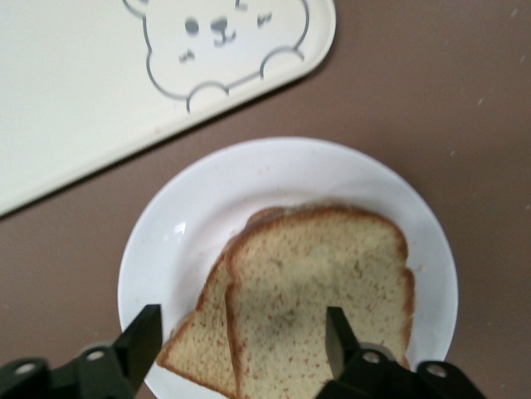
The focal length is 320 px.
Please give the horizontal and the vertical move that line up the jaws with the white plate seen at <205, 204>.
0.029m left, then 0.052m up

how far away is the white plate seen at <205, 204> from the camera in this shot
0.211m

